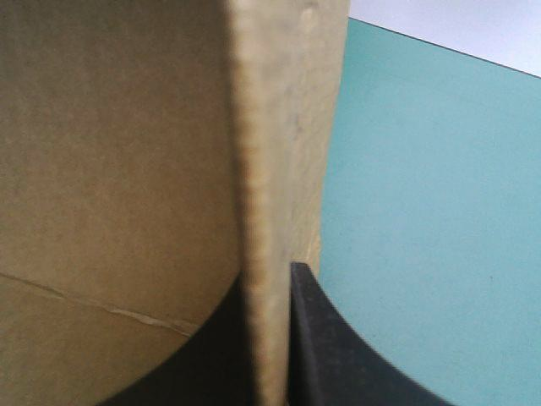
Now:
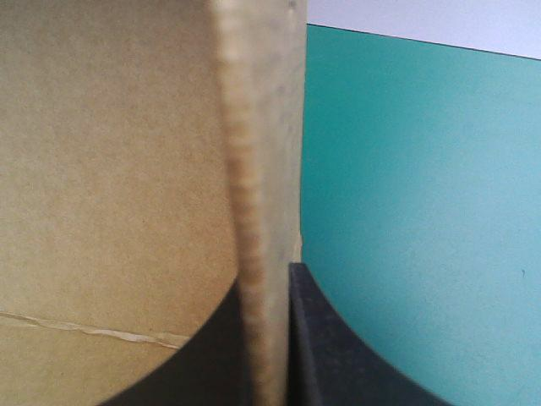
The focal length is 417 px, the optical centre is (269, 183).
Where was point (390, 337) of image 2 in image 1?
hidden
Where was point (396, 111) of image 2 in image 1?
[375, 107]
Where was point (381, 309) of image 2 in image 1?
[364, 324]
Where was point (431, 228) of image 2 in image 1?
[413, 238]
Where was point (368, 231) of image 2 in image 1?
[349, 238]
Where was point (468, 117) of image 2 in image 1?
[447, 122]
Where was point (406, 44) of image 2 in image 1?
[383, 35]
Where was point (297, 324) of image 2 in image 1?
on the gripper
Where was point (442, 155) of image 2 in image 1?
[422, 160]
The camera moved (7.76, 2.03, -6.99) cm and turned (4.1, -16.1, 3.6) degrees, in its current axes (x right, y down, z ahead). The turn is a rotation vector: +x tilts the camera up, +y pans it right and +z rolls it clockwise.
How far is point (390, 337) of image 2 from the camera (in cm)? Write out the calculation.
Same point in image 1: hidden, so can't triangulate
Depth by eye ≈ 35.4 cm
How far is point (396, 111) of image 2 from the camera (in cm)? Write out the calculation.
Same point in image 1: (375, 107)
Lens distortion: small
Corrected for the turn = (375, 107) rotated by (-4.1, 16.1, -3.6) degrees = (506, 119)
Parallax in x = 506 - 396 = 110 px
Pixels from centre = 506 - 269 = 237 px
Depth = (focal length · move right - pixels from centre · move ahead) / parallax = (417 · 7.76 - 237 · (-6.99)) / 110 = (3235.92 - (-1656.63)) / 110 = 4892.55 / 110 = 44.5 cm
